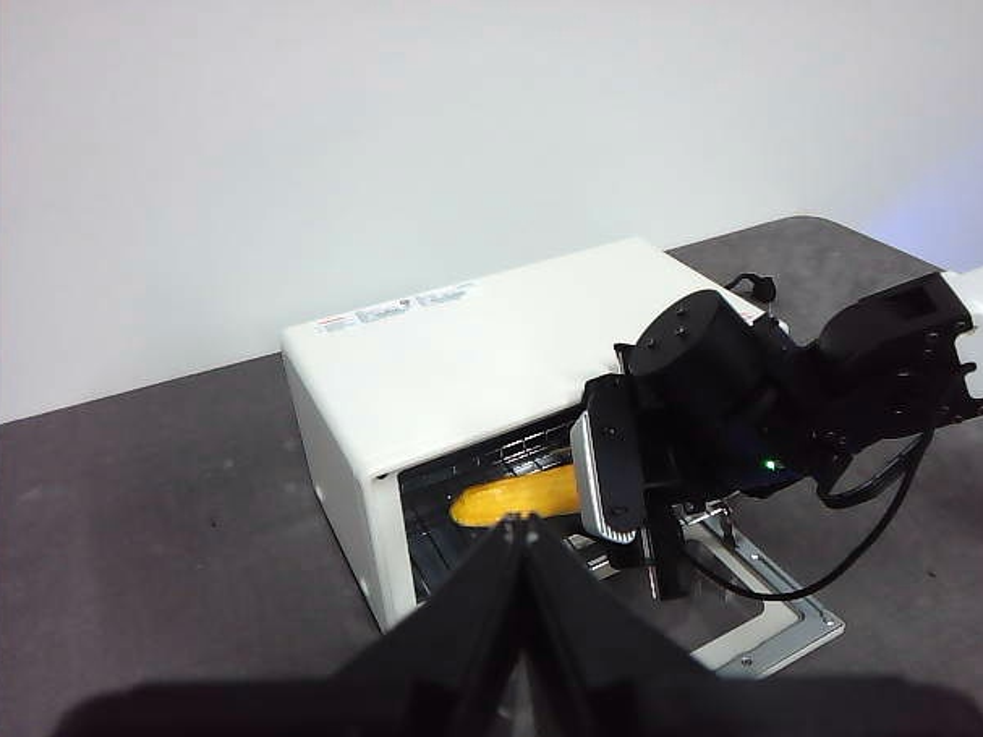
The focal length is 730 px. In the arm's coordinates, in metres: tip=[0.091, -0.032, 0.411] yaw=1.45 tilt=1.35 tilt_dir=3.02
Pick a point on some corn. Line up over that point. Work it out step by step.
Corn: at (517, 491)
Spot straight below the gripper: below the picture
Offset right in the picture ≈ -0.008 m
Offset up in the picture ≈ 0.275 m
Picture right, in the arm's axes = (cos(yaw), sin(yaw)) = (cos(1.45), sin(1.45)) = (0.121, 0.993)
Picture up, in the arm's axes = (-sin(yaw), cos(yaw)) = (-0.993, 0.121)
Move = offset right × picture right + offset up × picture up = -0.008 × (0.121, 0.993) + 0.275 × (-0.993, 0.121) = (-0.274, 0.025) m
Target = tip + move = (0.091, -0.032) + (-0.274, 0.025) = (-0.183, -0.007) m
Length of the move = √((-0.274)² + 0.025²) = 0.275 m
Lined up before the move (within 0.02 m)? 0.275 ≥ 0.02, so no
